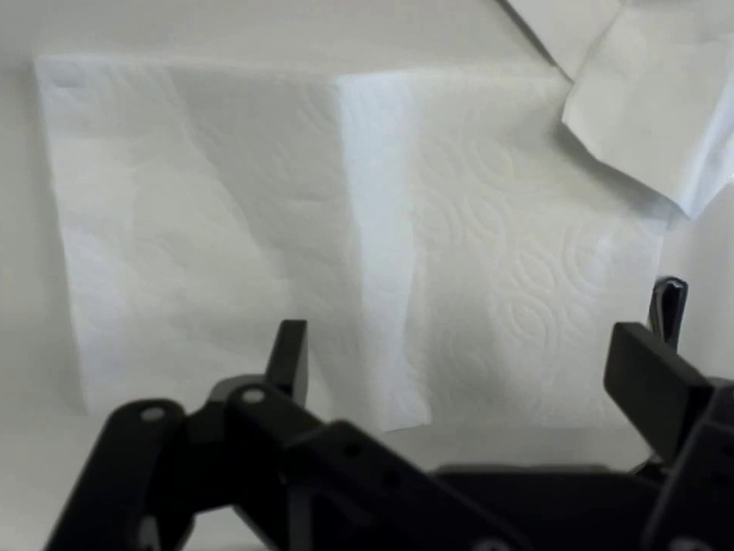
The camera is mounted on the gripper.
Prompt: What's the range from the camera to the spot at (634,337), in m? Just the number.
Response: 0.149

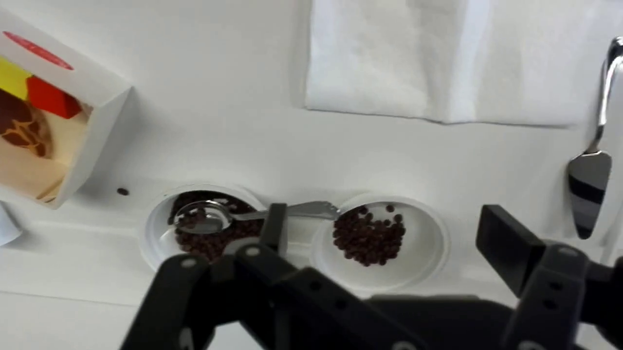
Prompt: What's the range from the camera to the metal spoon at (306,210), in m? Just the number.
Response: 0.327

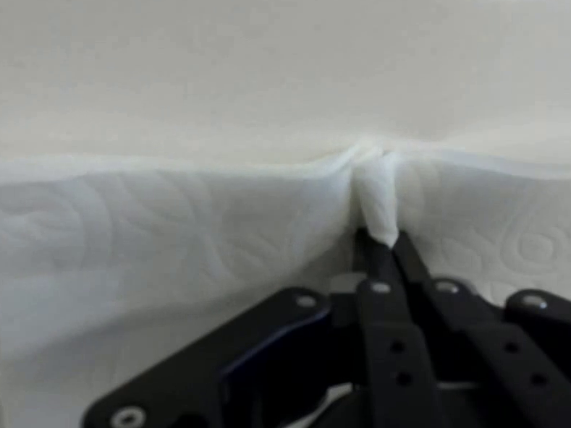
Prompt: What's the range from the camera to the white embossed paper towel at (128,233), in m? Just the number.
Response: 0.144

